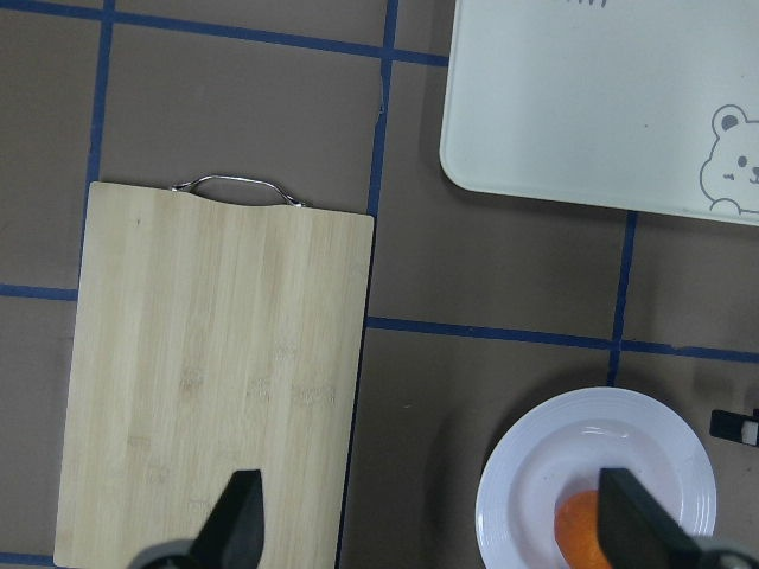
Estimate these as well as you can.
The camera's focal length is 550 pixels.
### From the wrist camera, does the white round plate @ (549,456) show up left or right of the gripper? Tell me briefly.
Looks like right.

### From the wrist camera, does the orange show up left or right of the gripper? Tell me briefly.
Looks like right.

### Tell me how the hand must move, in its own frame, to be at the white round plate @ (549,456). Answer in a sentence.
It's 140 mm right, 139 mm down and 338 mm forward in the gripper's frame.

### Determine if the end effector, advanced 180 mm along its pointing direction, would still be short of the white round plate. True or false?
True

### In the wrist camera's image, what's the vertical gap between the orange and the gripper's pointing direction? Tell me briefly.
180 mm down in the tool frame.

